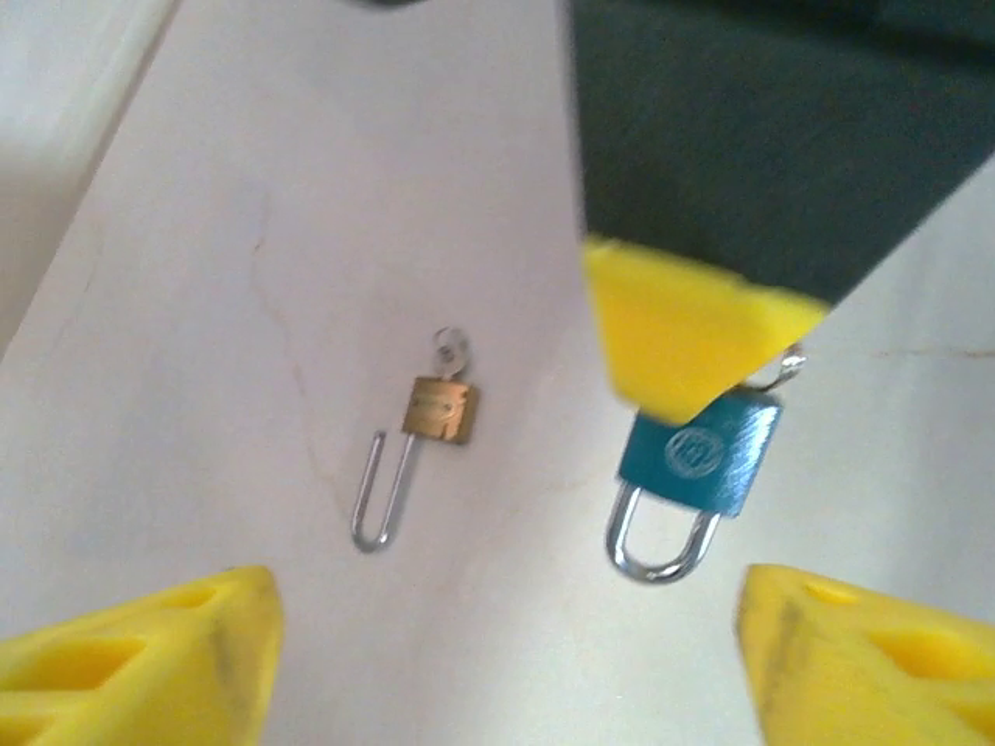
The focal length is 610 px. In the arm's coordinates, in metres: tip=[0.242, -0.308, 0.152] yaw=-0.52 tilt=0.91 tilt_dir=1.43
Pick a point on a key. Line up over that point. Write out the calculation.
Key: pixel (700, 459)
Where the gripper would land: (681, 603)
Error right in the image ≈ 0.027 m
Error up in the image ≈ 0.025 m
Image right, in the arm's axes = (cos(yaw), sin(yaw)) = (cos(-0.52), sin(-0.52)) = (0.868, -0.497)
Image up, in the arm's axes = (-sin(yaw), cos(yaw)) = (0.497, 0.868)
Move = error right × image right + error up × image up = 0.027 × (0.868, -0.497) + 0.025 × (0.497, 0.868) = (0.036, 0.008) m
Target = tip + move = (0.242, -0.308) + (0.036, 0.008) = (0.278, -0.300) m
Length of the move = √(0.036² + 0.008²) = 0.037 m
Lined up to begin with (within 0.02 m)? 0.037 ≥ 0.02, so no
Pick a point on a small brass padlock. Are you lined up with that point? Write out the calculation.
Small brass padlock: pixel (440, 411)
Where the gripper would land: (681, 603)
Error right in the image ≈ -0.088 m
Error up in the image ≈ 0.077 m
Image right, in the arm's axes = (cos(yaw), sin(yaw)) = (cos(-0.52), sin(-0.52)) = (0.868, -0.497)
Image up, in the arm's axes = (-sin(yaw), cos(yaw)) = (0.497, 0.868)
Move = error right × image right + error up × image up = -0.088 × (0.868, -0.497) + 0.077 × (0.497, 0.868) = (-0.038, 0.111) m
Target = tip + move = (0.242, -0.308) + (-0.038, 0.111) = (0.204, -0.197) m
Length of the move = √((-0.038)² + 0.111²) = 0.117 m
Lined up (within 0.02 m)? 0.117 ≥ 0.02, so no
